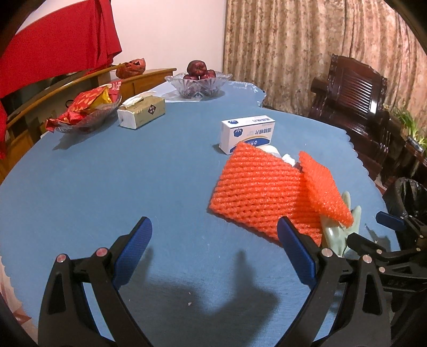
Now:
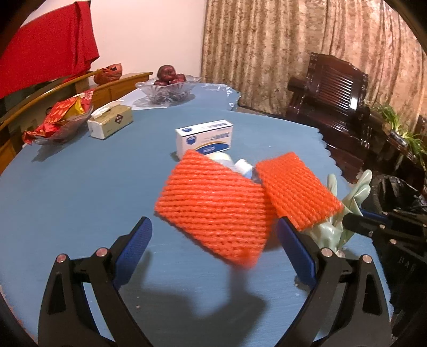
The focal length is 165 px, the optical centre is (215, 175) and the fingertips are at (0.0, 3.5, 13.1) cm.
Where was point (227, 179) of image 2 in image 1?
[283, 170]
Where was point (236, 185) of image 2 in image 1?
[292, 175]
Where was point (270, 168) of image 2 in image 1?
[312, 164]
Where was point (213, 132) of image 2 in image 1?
[258, 126]
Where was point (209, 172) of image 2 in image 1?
[265, 163]
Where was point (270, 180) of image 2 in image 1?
[313, 174]
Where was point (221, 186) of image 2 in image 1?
[279, 177]
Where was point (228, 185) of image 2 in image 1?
[285, 176]
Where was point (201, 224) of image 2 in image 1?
[268, 215]
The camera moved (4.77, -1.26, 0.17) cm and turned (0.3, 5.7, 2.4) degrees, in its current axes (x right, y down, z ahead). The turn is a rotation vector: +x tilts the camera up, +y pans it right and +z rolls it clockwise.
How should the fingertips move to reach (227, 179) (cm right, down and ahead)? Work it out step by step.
In image 1: (283, 170)
Lens distortion: too large to triangulate
Depth by eye ≈ 18.8 cm
Right of the camera = (x - centre x) × depth / focal length = (227 - 215) × 18.8 / 165 = 1.4 cm
Down from the camera = (y - centre y) × depth / focal length = (179 - 175) × 18.8 / 165 = 0.5 cm
From the fingertips = (right, down, depth) - fingertips = (1.4, 0.5, 18.8) - (0.0, 3.5, 13.1) = (1.4, -3.0, 5.7) cm
Between the fingers? no
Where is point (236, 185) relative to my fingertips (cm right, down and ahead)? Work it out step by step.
In image 1: (292, 175)
Lens distortion: too large to triangulate
Depth by eye ≈ 18.4 cm
Right of the camera = (x - centre x) × depth / focal length = (236 - 215) × 18.4 / 165 = 2.3 cm
Down from the camera = (y - centre y) × depth / focal length = (185 - 175) × 18.4 / 165 = 1.1 cm
From the fingertips = (right, down, depth) - fingertips = (2.3, 1.1, 18.4) - (0.0, 3.5, 13.1) = (2.3, -2.4, 5.3) cm
Between the fingers? no
